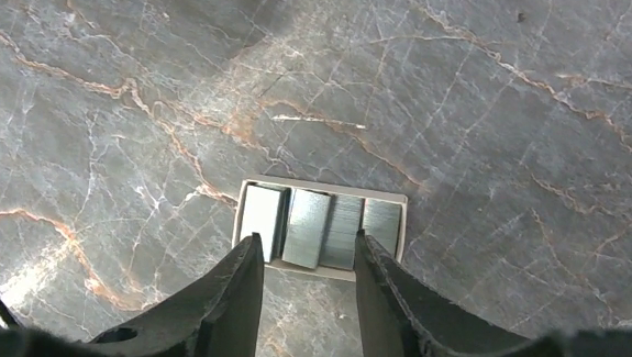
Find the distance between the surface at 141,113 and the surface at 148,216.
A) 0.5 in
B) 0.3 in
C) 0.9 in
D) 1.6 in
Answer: D
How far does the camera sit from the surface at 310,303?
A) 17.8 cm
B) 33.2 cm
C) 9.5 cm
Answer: A
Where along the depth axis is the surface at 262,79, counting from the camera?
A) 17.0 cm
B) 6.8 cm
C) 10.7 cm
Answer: A
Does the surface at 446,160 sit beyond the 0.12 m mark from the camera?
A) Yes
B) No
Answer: A
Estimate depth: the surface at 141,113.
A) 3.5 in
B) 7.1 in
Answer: B
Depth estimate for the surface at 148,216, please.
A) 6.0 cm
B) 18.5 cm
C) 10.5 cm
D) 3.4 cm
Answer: B
